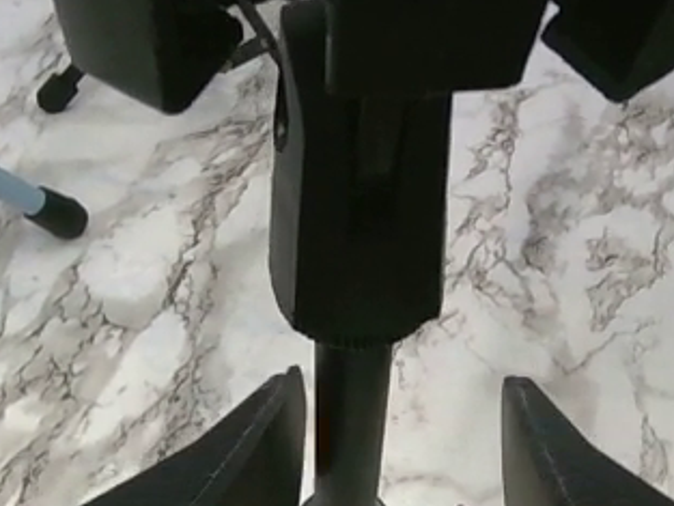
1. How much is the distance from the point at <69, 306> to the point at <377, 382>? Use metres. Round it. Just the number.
0.31
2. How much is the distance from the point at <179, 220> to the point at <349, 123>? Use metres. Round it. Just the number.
0.37
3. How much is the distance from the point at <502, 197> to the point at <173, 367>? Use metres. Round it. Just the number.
0.20
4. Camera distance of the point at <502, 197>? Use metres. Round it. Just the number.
0.46
